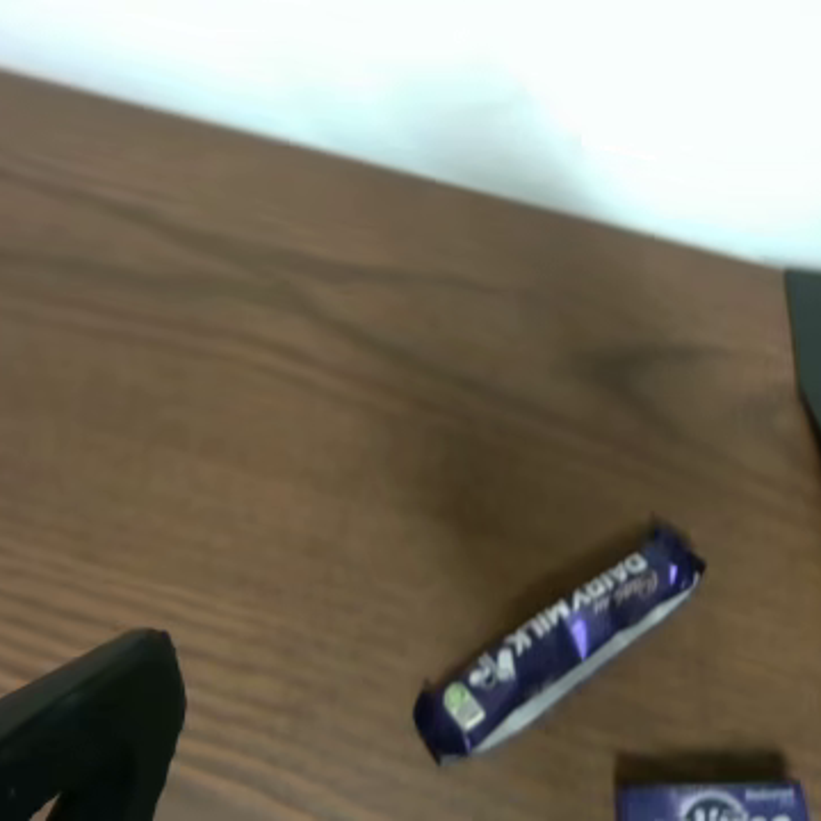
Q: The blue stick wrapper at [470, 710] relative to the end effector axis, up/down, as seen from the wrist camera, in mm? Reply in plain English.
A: Viewed through the wrist-mounted camera, the blue stick wrapper at [470, 710] is displaced vertically from the gripper's boresight by 172 mm down.
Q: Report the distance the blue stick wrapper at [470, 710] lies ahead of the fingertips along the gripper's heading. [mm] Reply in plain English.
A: Measured along the approach axis, the fingertips are short of the blue stick wrapper at [470, 710] by 148 mm.
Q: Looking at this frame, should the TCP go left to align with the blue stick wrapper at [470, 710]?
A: yes
